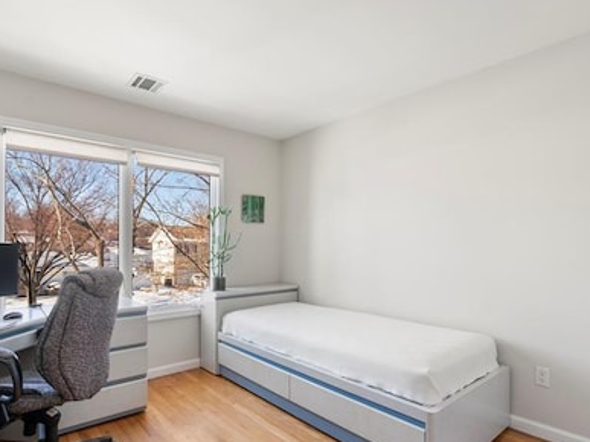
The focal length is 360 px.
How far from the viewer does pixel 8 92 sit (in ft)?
8.45

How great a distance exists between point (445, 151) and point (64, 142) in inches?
121

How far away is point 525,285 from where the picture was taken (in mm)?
2501

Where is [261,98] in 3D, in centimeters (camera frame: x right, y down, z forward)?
(-31, -108, 322)

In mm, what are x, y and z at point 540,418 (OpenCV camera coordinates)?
(1588, 1297, 2388)

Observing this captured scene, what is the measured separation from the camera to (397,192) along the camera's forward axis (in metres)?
3.26

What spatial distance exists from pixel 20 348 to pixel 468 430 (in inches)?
104

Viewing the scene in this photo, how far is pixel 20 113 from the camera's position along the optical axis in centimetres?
262

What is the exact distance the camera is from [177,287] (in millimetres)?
3573

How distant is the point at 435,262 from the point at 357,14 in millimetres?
1892

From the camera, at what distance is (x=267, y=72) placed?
2772 mm

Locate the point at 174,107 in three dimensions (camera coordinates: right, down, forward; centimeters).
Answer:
(-115, -106, 337)

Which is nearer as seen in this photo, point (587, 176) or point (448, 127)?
point (587, 176)

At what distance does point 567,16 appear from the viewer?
220 centimetres

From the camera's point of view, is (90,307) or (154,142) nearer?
(90,307)

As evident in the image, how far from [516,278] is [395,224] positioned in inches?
39.6

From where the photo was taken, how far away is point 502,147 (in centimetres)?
268

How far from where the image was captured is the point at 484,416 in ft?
7.23

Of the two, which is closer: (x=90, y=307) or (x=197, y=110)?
(x=90, y=307)

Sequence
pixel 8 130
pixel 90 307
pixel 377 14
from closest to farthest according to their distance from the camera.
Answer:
pixel 90 307
pixel 377 14
pixel 8 130

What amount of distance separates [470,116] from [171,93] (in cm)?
241

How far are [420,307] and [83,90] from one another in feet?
11.0

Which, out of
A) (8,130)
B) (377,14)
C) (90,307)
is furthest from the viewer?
(8,130)
